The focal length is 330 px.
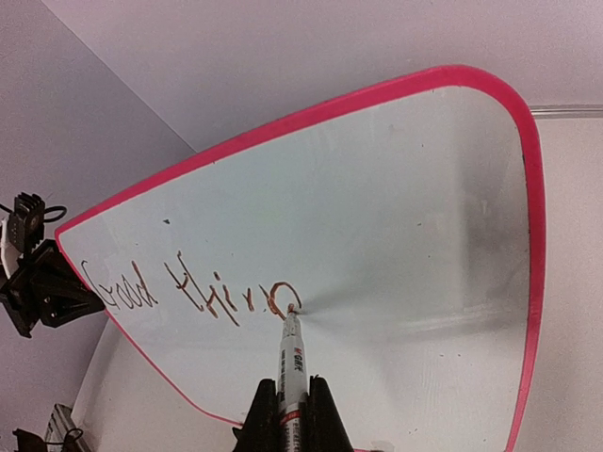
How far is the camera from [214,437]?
348mm

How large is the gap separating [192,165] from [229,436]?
356 mm

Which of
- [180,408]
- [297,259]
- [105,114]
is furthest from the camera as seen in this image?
[105,114]

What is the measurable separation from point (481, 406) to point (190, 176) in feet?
0.648

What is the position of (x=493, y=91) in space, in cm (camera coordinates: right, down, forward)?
(5.4, -3.7, 7.3)

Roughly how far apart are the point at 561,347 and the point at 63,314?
0.487 m

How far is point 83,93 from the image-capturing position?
0.593 meters

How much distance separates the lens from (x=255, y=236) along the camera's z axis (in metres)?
0.138

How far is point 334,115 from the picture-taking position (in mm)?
97

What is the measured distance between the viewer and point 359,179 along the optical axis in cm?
10.5

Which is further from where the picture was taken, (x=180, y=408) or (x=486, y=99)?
(x=180, y=408)

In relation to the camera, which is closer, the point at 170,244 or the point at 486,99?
the point at 486,99

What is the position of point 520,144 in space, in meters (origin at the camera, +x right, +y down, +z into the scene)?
(0.065, -0.024, 0.076)

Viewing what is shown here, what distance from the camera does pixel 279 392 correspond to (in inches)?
3.38

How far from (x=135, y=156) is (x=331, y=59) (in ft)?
1.714

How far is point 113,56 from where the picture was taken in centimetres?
58.9

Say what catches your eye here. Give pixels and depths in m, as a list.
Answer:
- marker (290,348): 0.110 m

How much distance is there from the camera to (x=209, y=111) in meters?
0.676
